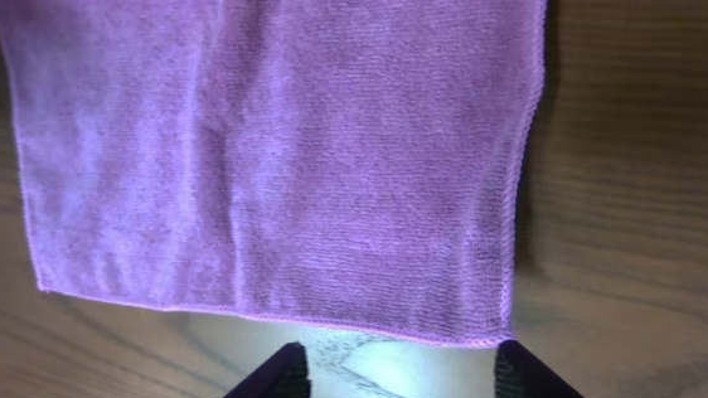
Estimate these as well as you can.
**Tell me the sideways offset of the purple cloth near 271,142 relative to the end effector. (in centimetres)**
5.8 centimetres left

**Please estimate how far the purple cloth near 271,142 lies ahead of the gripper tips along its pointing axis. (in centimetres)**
about 11.6 centimetres

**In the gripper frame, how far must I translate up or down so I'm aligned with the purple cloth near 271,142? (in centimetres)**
2.7 centimetres up

